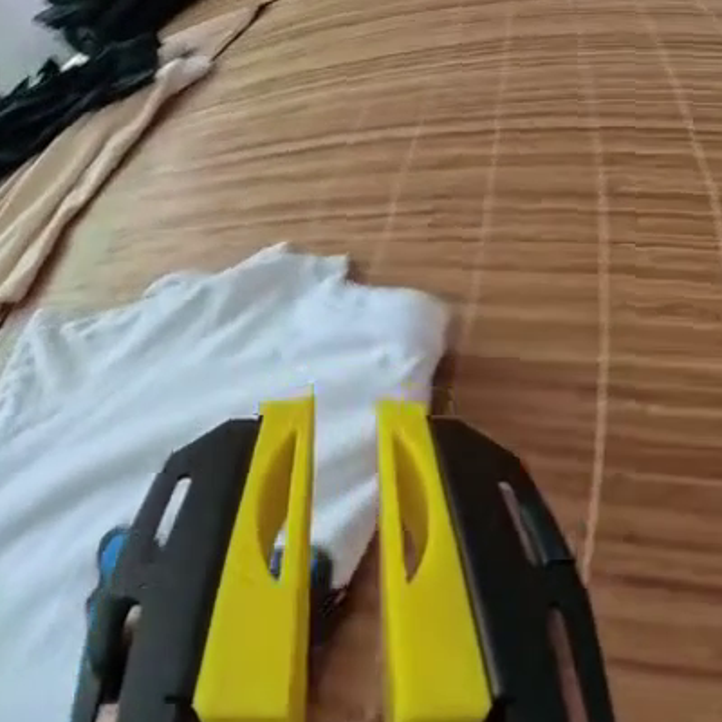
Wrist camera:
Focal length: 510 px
Relative to the camera, pixel (109, 92) sits at a depth of 33.7 in.
Weighing pixel (603, 536) against pixel (116, 444) for camera distance, the nearer is pixel (603, 536).
For pixel (666, 46) versus pixel (527, 421), closer to the camera is pixel (527, 421).
Relative to the camera, pixel (208, 363) sits at a depth of 16.3 in.
The distance from the camera to pixel (695, 197) is 14.7 in.
The vector from pixel (527, 421) to pixel (603, 536) has a length of 3.5 in.
